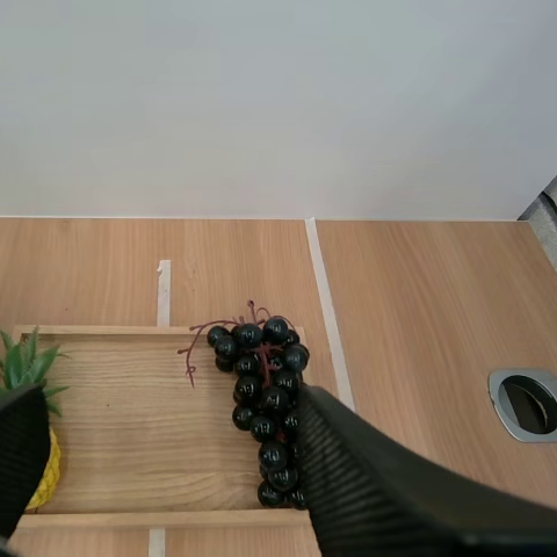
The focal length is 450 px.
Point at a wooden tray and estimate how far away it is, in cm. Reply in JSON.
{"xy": [157, 457], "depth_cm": 35.7}
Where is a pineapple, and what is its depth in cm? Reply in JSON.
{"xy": [23, 366], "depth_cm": 33.8}
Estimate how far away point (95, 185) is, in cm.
46.3
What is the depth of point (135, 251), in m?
0.481
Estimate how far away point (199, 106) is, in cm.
39.0
